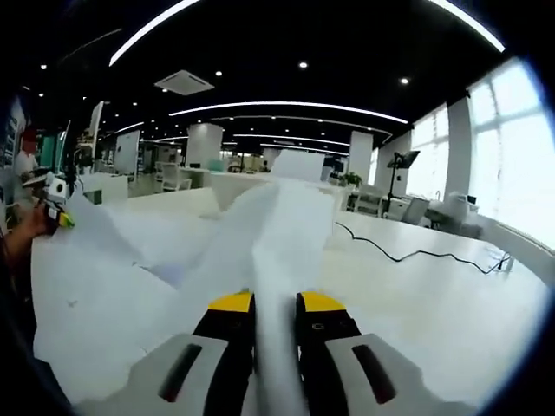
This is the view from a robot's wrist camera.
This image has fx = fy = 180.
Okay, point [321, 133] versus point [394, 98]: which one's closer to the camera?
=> Point [394, 98].
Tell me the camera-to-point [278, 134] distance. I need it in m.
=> 5.32 metres.
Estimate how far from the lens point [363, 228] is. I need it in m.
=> 0.69 metres.
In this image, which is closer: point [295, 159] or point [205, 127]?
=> Point [295, 159].
